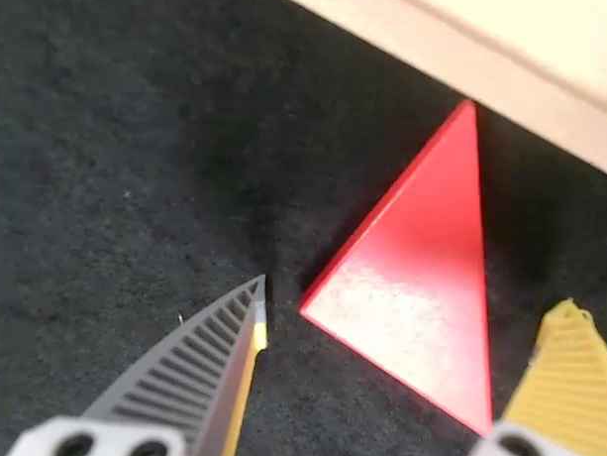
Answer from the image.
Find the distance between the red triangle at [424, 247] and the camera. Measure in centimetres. 11.7 cm.
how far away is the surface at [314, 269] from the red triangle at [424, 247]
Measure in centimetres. 3.2 cm.
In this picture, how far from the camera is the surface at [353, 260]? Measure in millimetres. 120 mm.
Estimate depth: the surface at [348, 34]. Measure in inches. 4.2 in.
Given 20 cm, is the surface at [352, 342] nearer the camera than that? Yes.
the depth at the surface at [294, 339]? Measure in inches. 5.5 in.
